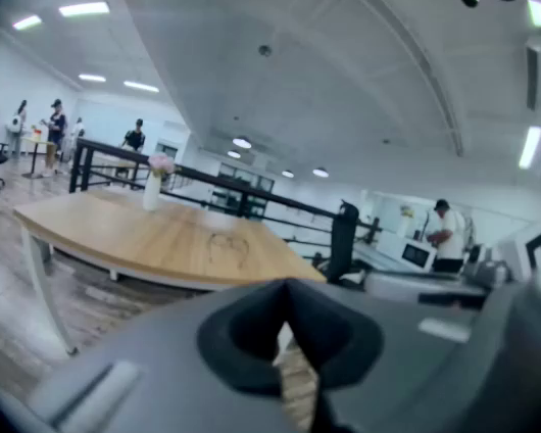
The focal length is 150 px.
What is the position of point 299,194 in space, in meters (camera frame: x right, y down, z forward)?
(1.401, -1.055, 7.249)

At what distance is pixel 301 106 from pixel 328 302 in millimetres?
4391

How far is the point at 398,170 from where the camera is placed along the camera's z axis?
417.5cm

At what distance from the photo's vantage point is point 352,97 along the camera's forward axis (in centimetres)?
249.9

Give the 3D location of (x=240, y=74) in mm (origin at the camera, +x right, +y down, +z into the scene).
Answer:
(-747, -3165, 2609)

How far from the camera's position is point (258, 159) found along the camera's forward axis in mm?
6654

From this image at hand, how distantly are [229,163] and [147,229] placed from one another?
6.776m

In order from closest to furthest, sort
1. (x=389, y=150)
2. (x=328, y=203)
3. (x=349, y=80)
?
(x=349, y=80), (x=389, y=150), (x=328, y=203)

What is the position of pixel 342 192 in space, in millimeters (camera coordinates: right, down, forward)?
(3020, -982, 5974)

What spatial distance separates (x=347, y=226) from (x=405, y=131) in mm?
3924

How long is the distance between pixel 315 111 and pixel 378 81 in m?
1.739

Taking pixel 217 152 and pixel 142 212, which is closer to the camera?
pixel 142 212

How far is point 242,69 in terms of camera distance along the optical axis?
8.145ft

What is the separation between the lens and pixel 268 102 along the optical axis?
3.452 meters

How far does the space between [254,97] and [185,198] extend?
369.4cm

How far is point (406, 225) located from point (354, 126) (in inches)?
130.58

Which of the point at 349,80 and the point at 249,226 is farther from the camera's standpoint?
the point at 349,80

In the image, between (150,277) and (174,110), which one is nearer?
(150,277)

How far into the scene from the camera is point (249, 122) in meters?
4.521

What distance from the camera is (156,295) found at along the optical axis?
1.041 metres

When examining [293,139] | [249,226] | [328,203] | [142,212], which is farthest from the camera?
[328,203]

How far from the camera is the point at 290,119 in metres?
3.966

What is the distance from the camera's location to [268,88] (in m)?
2.935
